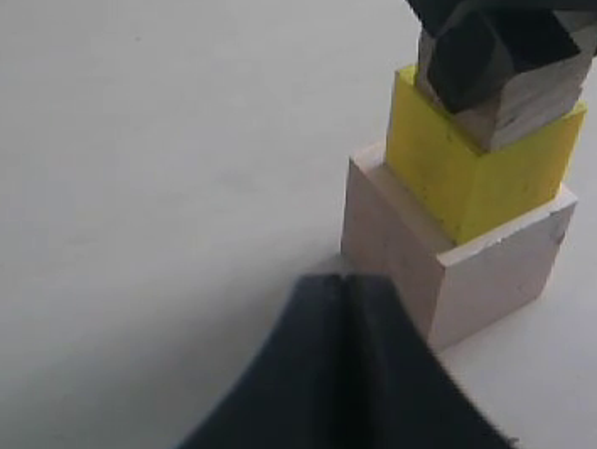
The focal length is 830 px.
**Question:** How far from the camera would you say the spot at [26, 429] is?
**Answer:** By my estimate, the spot at [26, 429] is 15.9 in from the camera.

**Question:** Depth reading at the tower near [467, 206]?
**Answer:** The camera depth at the tower near [467, 206] is 13.8 in.

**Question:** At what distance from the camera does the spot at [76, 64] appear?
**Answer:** Seen from the camera, the spot at [76, 64] lies at a depth of 22.0 in.

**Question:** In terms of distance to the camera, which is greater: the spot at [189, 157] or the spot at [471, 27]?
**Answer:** Of the spot at [189, 157] and the spot at [471, 27], the one sitting further away is the spot at [189, 157].

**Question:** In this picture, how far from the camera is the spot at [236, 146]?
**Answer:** From where the picture was taken, the spot at [236, 146] is about 20.3 in away.

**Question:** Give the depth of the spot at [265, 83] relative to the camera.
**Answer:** The spot at [265, 83] appears at a camera distance of 21.8 in.

